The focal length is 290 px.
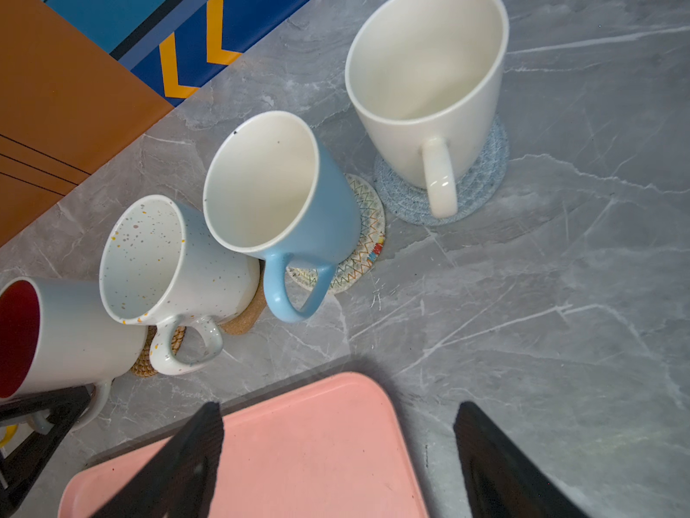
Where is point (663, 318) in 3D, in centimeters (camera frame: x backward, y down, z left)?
(-17.3, 3.2, -18.7)

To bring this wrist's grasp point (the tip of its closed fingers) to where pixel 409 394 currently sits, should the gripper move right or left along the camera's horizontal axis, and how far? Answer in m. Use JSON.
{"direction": "right", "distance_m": 0.049}

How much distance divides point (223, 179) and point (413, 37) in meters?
0.146

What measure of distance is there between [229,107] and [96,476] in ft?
1.370

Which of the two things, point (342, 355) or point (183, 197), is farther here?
point (183, 197)

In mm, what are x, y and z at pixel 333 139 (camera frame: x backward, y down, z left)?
(-293, -114, 12)

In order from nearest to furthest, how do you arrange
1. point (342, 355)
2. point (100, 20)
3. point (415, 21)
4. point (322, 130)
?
point (415, 21) < point (342, 355) < point (322, 130) < point (100, 20)

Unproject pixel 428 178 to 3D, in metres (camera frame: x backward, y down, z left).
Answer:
(-0.142, -0.037, -0.041)

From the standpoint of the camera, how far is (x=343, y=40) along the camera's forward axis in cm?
31.7

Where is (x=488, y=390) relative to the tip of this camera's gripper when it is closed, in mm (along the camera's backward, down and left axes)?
(-102, 34, -98)

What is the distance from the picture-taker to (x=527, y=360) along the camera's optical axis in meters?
0.193

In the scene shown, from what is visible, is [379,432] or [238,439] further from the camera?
[238,439]

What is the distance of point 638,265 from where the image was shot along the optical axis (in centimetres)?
18.2

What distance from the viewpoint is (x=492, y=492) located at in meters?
0.078

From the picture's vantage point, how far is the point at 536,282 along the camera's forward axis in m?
0.200

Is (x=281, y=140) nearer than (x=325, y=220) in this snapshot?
No

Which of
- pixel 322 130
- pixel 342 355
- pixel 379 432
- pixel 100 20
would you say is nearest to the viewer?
pixel 379 432

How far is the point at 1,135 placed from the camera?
1.312 ft

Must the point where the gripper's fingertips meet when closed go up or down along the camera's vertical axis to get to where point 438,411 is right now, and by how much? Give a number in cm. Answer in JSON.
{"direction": "down", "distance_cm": 5.2}

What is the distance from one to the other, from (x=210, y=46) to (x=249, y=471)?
0.472m

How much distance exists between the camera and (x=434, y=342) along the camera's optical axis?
0.217 meters

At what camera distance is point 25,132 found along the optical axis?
40.6 cm

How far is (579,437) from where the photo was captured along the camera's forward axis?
0.578ft

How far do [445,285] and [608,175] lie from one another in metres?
0.127

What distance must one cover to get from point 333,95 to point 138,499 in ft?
1.061

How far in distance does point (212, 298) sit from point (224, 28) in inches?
13.96

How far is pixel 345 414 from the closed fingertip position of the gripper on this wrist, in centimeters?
14.7
